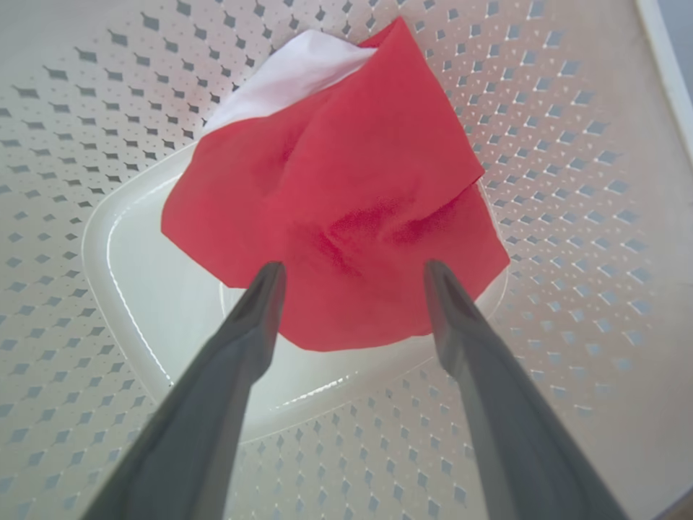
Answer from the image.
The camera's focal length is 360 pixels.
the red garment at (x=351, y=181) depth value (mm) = 137
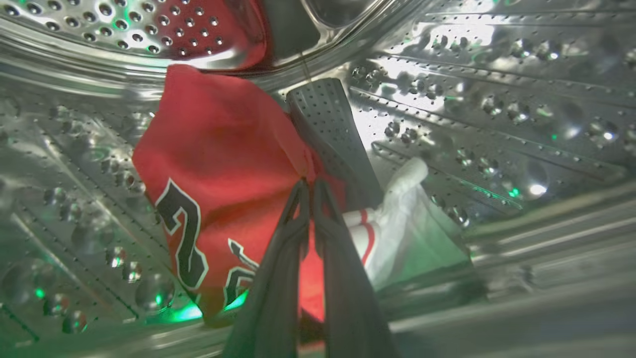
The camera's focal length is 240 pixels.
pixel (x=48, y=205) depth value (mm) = 178
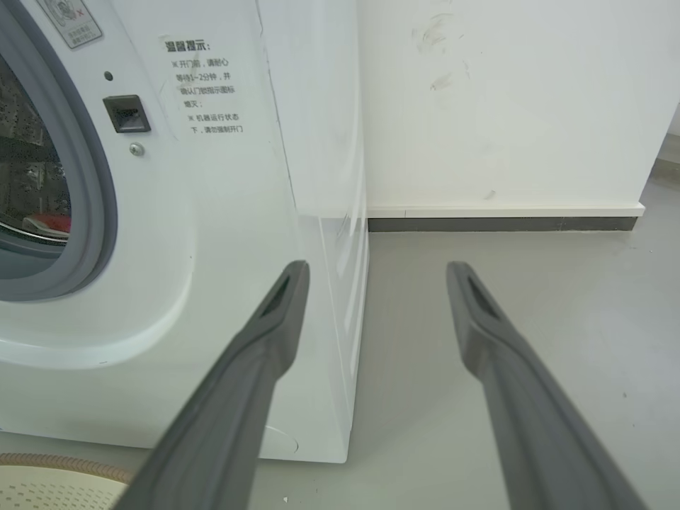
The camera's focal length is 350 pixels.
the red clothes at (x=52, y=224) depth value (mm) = 443
